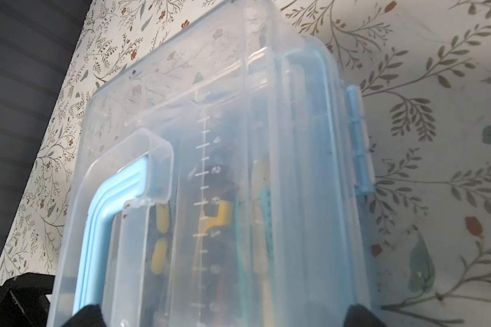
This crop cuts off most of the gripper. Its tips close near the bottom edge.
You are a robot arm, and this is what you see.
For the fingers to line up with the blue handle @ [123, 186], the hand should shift 0.05 metres left.
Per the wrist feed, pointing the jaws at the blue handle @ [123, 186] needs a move up.
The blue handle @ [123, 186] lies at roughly 0.15 metres from the camera.
